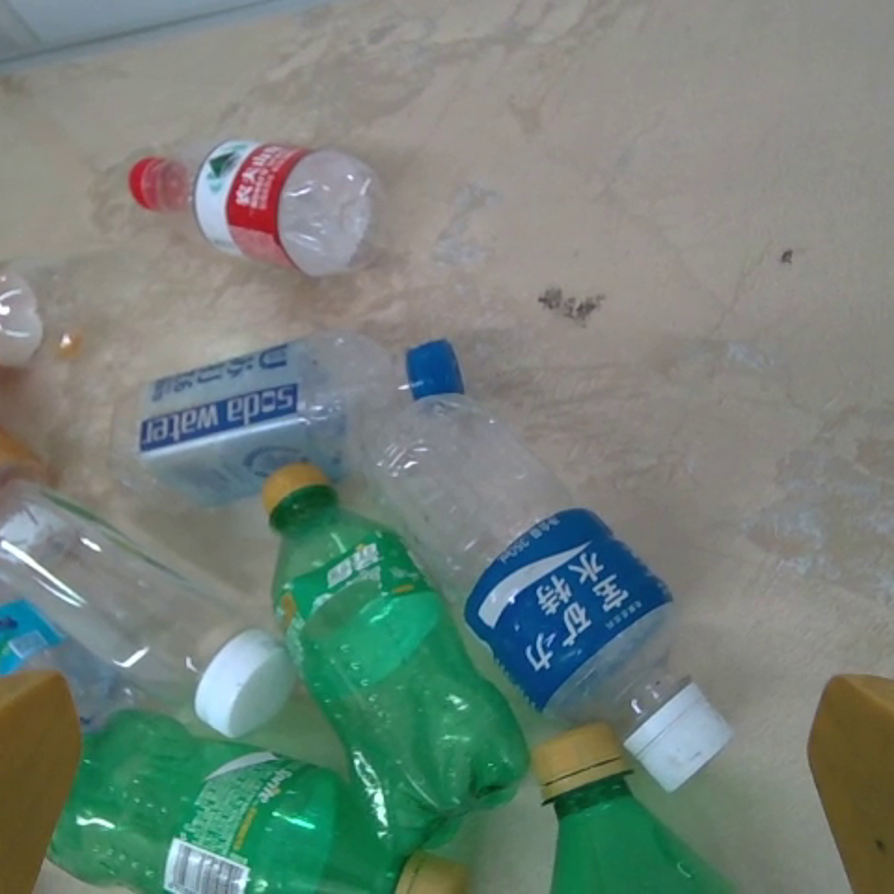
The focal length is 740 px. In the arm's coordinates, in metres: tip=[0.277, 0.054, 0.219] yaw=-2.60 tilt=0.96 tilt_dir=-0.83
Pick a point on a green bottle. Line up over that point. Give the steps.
Green bottle: at (386, 680)
Going straight down, the gripper lands at: (579, 766)
Offset right in the picture ≈ -0.063 m
Offset up in the picture ≈ 0.027 m
Picture right, in the arm's axes = (cos(yaw), sin(yaw)) = (cos(-2.60), sin(-2.60)) = (-0.857, -0.516)
Picture up, in the arm's axes = (-sin(yaw), cos(yaw)) = (0.516, -0.857)
Move = offset right × picture right + offset up × picture up = -0.063 × (-0.857, -0.516) + 0.027 × (0.516, -0.857) = (0.068, 0.009) m
Target = tip + move = (0.277, 0.054) + (0.068, 0.009) = (0.345, 0.063) m
Distance to move = √(0.068² + 0.009²) = 0.069 m
Lined up to begin with (within 0.02 m)? 0.069 ≥ 0.02, so no
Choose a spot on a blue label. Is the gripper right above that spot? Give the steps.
Blue label: at (563, 596)
Going straight down, the gripper lands at: (579, 766)
Offset right in the picture ≈ 0.001 m
Offset up in the picture ≈ 0.050 m
Picture right, in the arm's axes = (cos(yaw), sin(yaw)) = (cos(-2.60), sin(-2.60)) = (-0.857, -0.516)
Picture up, in the arm's axes = (-sin(yaw), cos(yaw)) = (0.516, -0.857)
Move = offset right × picture right + offset up × picture up = 0.001 × (-0.857, -0.516) + 0.050 × (0.516, -0.857) = (0.025, -0.043) m
Target = tip + move = (0.277, 0.054) + (0.025, -0.043) = (0.302, 0.011) m
Distance to move = √(0.025² + (-0.043)²) = 0.050 m
Lined up (within 0.02 m)? 0.050 ≥ 0.02, so no
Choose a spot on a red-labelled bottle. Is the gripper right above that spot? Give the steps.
Red-labelled bottle: at (274, 196)
Going straight down, the gripper lands at: (579, 766)
Offset right in the picture ≈ -0.124 m
Offset up in the picture ≈ 0.251 m
Picture right, in the arm's axes = (cos(yaw), sin(yaw)) = (cos(-2.60), sin(-2.60)) = (-0.857, -0.516)
Picture up, in the arm's axes = (-sin(yaw), cos(yaw)) = (0.516, -0.857)
Move = offset right × picture right + offset up × picture up = -0.124 × (-0.857, -0.516) + 0.251 × (0.516, -0.857) = (0.236, -0.151) m
Target = tip + move = (0.277, 0.054) + (0.236, -0.151) = (0.513, -0.097) m
Distance to move = √(0.236² + (-0.151)²) = 0.280 m
Lined up (within 0.02 m)? 0.280 ≥ 0.02, so no
